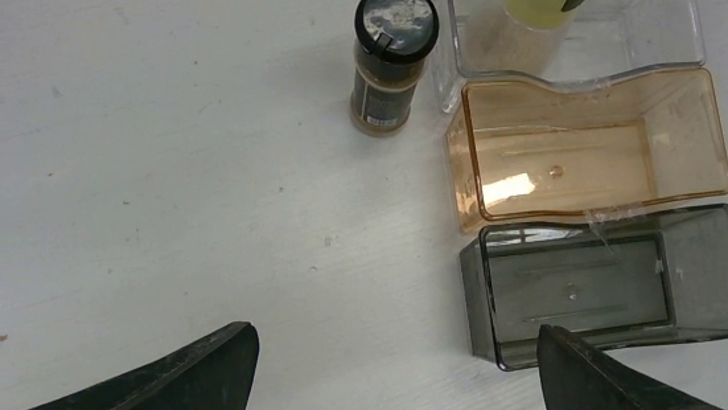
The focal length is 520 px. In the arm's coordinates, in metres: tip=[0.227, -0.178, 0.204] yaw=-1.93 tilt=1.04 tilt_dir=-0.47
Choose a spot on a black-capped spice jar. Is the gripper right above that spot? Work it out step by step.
Black-capped spice jar: pixel (398, 27)
Spot straight below the gripper: (352, 346)
Offset right in the picture ≈ 0.011 m
Offset up in the picture ≈ 0.149 m
Picture right, in the arm's axes = (cos(yaw), sin(yaw)) = (cos(-1.93), sin(-1.93)) = (-0.352, -0.936)
Picture up, in the arm's axes = (-sin(yaw), cos(yaw)) = (0.936, -0.352)
Move = offset right * picture right + offset up * picture up = 0.011 * (-0.352, -0.936) + 0.149 * (0.936, -0.352) = (0.136, -0.063) m
New position = tip + move = (0.227, -0.178) + (0.136, -0.063) = (0.363, -0.241) m
Length of the move = sqrt(0.136^2 + (-0.063)^2) = 0.150 m
Lined up (within 0.02 m)? 0.150 >= 0.02, so no
